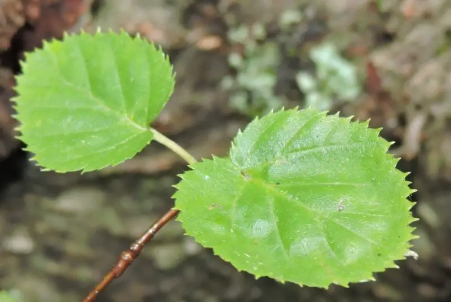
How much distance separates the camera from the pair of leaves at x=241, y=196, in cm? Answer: Roughly 11 cm.
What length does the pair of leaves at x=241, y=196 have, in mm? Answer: Roughly 70 mm.
